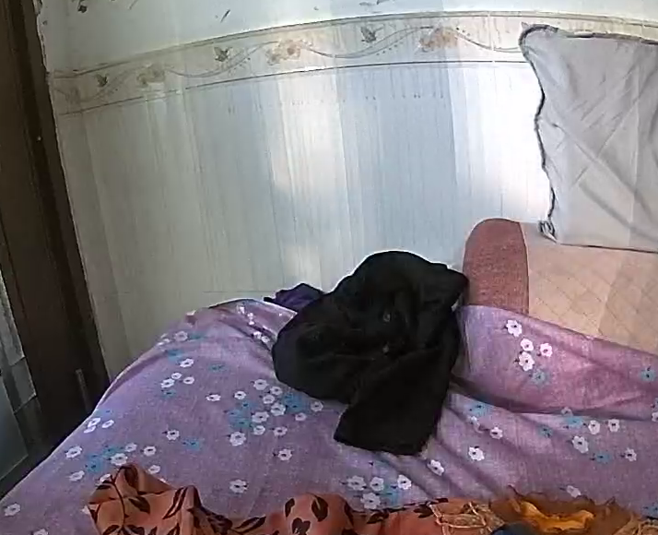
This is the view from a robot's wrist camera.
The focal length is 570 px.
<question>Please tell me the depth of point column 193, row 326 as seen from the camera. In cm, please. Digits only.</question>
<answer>101.8</answer>
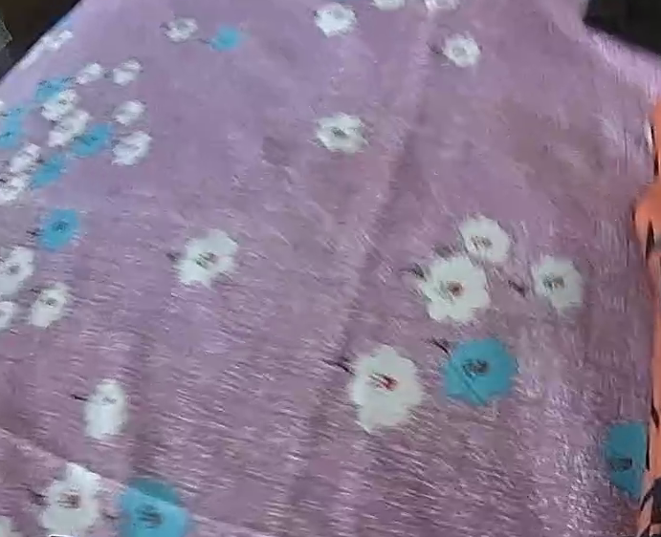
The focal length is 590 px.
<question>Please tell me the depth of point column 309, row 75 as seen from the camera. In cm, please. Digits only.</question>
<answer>27.7</answer>
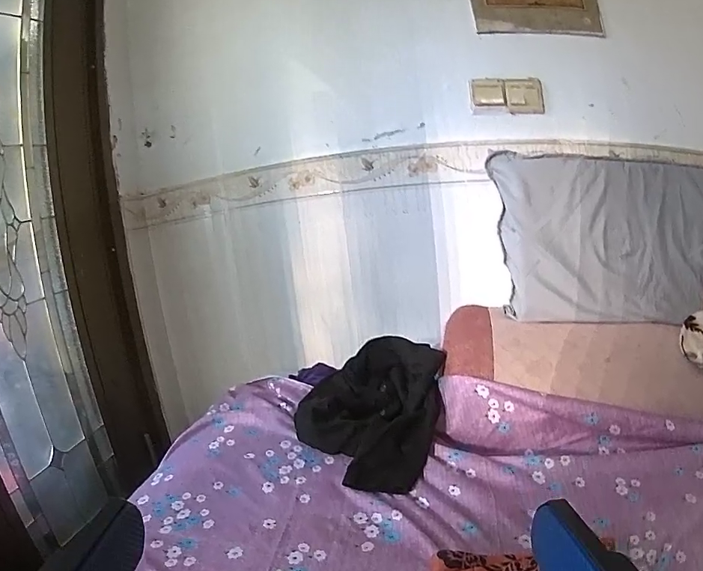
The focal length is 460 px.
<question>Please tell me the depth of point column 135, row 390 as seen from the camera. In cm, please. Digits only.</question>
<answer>118.4</answer>
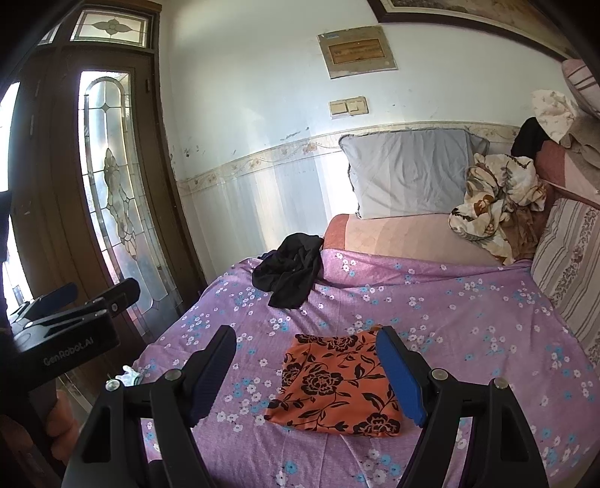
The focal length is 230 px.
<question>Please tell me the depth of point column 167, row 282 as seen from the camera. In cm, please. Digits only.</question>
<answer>113.1</answer>
